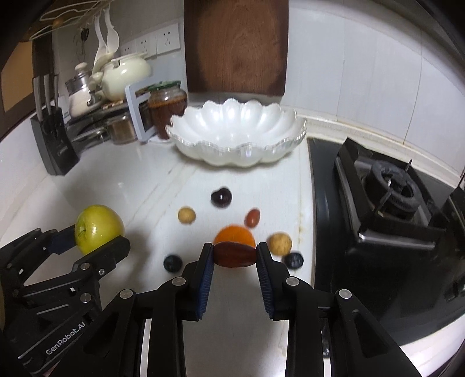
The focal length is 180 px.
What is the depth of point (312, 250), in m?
0.20
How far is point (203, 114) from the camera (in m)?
0.41
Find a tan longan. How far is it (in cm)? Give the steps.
Position in the image: (186, 215)
Endpoints: (177, 215), (196, 215)
Size in pixels = 196 − 177 = 19 px
Real size ≈ 2.4 cm
Distance = focal length × real size / size in pixels = 180 × 2.4 / 19 = 22.7 cm
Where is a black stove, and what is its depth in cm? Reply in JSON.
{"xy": [386, 209], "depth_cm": 20.4}
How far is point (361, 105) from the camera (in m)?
0.34
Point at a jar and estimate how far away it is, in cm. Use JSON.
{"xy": [165, 107], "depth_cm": 35.2}
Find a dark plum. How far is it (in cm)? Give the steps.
Position in the image: (219, 198)
Endpoints: (212, 203), (231, 193)
Size in pixels = √((231 − 212)² + (203 − 193)²) = 21 px
Real size ≈ 2.9 cm
Distance = focal length × real size / size in pixels = 180 × 2.9 / 21 = 24.9 cm
